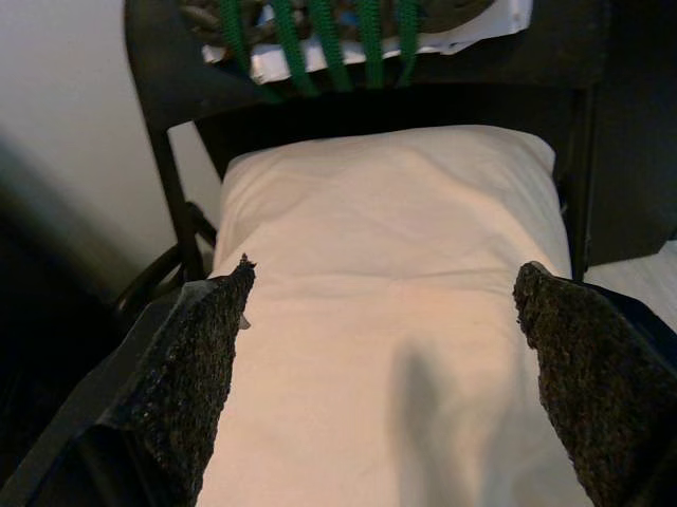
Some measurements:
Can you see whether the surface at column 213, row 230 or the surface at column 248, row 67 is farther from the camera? the surface at column 213, row 230
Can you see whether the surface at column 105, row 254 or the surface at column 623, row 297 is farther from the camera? the surface at column 105, row 254
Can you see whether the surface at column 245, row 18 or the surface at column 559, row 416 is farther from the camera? the surface at column 245, row 18
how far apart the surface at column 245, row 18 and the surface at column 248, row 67 3.6 centimeters
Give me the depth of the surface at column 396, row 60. 34.6 centimeters
